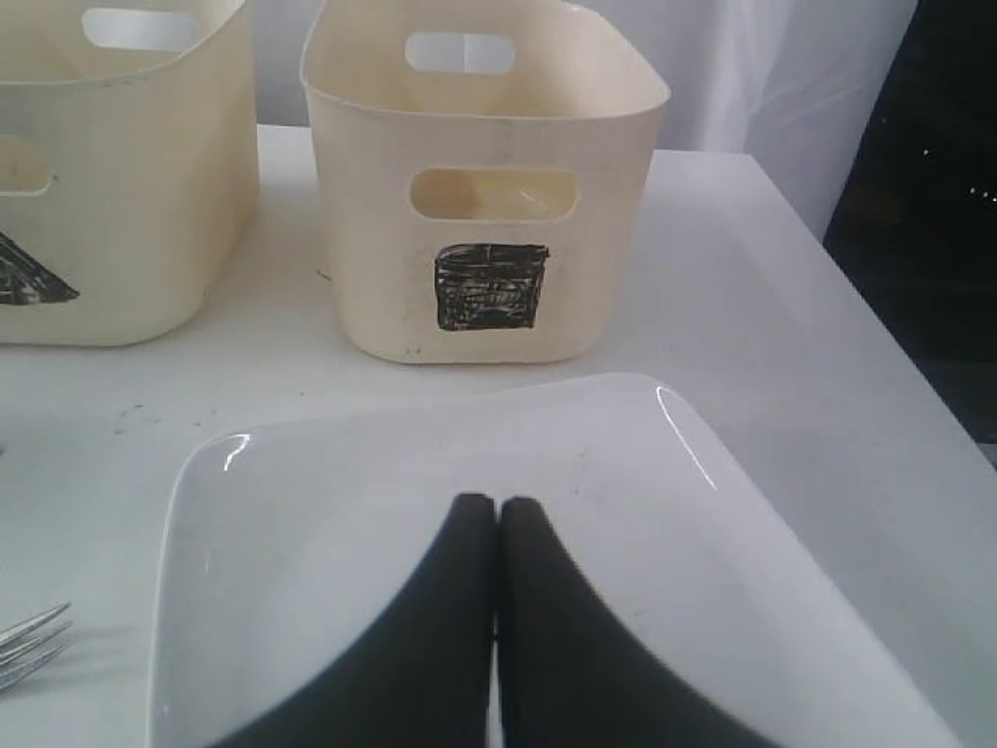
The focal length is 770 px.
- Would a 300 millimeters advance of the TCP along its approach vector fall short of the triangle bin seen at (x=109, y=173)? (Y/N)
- N.
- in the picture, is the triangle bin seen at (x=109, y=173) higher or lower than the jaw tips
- Higher.
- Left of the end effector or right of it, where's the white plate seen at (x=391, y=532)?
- Left.
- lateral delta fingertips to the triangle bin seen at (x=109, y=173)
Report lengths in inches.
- Left: 6.7 inches.
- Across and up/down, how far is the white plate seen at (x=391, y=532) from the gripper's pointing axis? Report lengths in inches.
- Left: 1.7 inches, down: 4.9 inches.
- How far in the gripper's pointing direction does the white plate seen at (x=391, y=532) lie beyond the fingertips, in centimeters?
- 18.4 centimeters.
